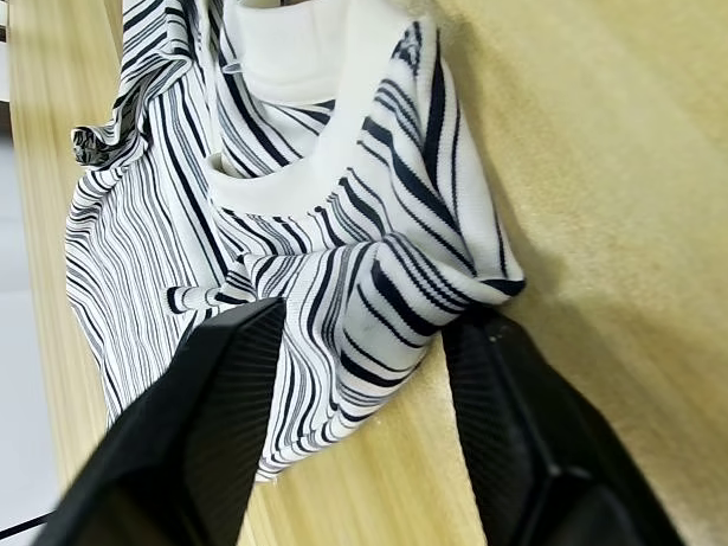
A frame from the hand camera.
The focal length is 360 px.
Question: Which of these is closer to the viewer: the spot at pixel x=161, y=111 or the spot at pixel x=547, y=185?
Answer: the spot at pixel x=547, y=185

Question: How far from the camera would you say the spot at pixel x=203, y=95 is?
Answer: roughly 178 mm

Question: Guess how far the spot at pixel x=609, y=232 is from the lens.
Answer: roughly 75 mm

